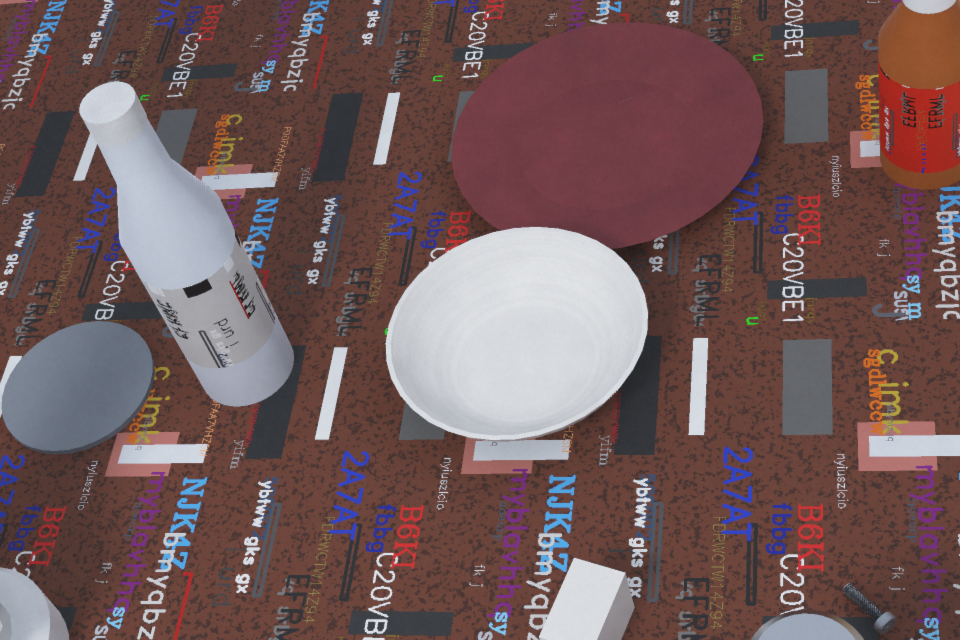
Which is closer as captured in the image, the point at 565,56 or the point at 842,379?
the point at 842,379

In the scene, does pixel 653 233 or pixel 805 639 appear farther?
pixel 653 233

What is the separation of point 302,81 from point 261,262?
16.8cm

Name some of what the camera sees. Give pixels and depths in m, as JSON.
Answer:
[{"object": "coaster", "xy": [78, 387], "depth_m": 1.019}, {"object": "plate", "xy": [608, 133], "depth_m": 1.062}]

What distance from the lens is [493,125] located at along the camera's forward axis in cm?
107.8

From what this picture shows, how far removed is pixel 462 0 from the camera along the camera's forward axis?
117.9cm

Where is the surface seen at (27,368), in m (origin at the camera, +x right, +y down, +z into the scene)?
(-0.290, 0.031, 1.038)

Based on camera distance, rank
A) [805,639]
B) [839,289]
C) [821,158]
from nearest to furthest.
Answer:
1. [805,639]
2. [839,289]
3. [821,158]

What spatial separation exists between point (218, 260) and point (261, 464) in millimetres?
133

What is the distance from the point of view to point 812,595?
83.6 centimetres

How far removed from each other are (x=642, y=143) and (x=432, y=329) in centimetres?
19.5

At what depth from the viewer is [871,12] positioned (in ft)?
3.57

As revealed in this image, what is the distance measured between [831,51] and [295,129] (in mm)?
368

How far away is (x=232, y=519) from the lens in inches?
36.96

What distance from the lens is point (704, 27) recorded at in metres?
1.11

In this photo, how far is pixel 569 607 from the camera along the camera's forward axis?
0.82 meters

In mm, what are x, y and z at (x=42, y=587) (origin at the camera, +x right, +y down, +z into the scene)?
(-253, 154, 936)

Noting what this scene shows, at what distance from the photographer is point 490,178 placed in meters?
1.05
